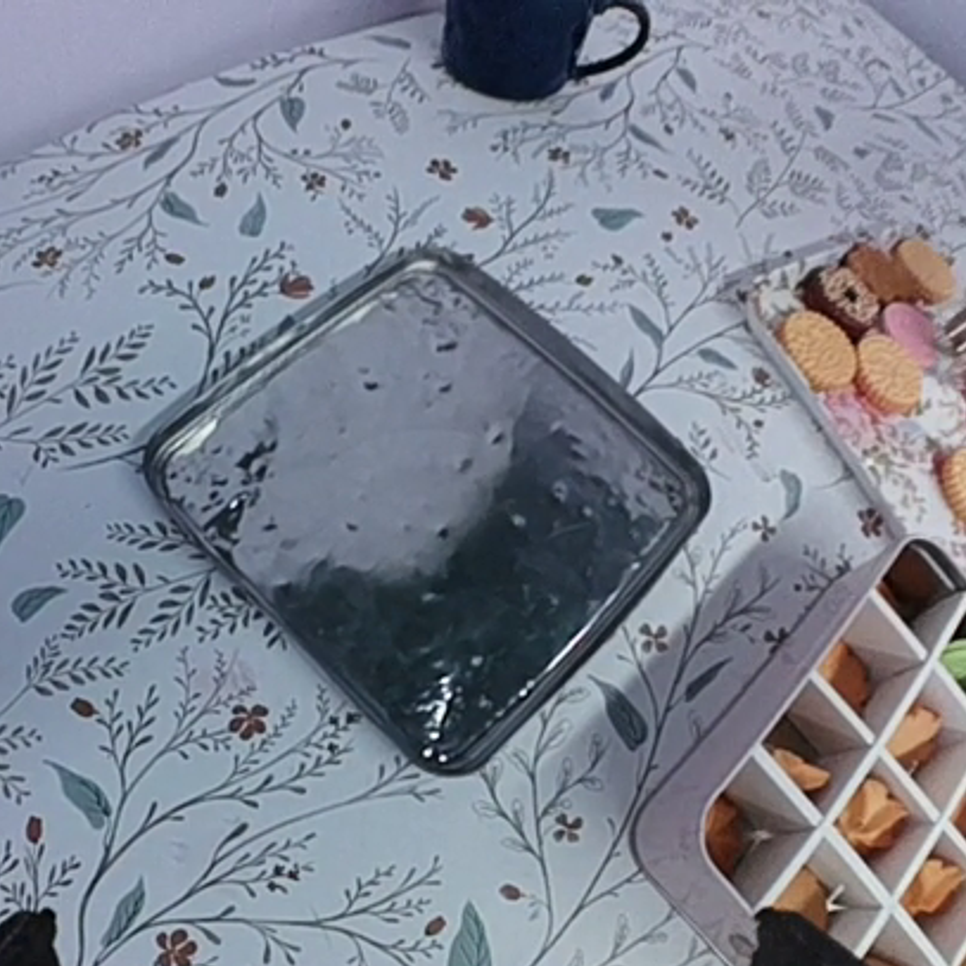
Prompt: Which way, right or left in the camera's view, would the cookie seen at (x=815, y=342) move if kicked on the side turned away from the dark blue mug?
Response: left

Prompt: Suppose a robot drags the cookie a little to the right. Relative to the image, is that toward the centre or away from the centre?
Response: away from the centre

Prompt: If the photo were flipped upside down, which of the dark blue mug or the cookie would end up nearer the bottom edge?
Response: the dark blue mug

Prompt: With image rows numbered from the top starting at zero, is the row number of the dark blue mug smaller than that of the cookie?
Response: yes

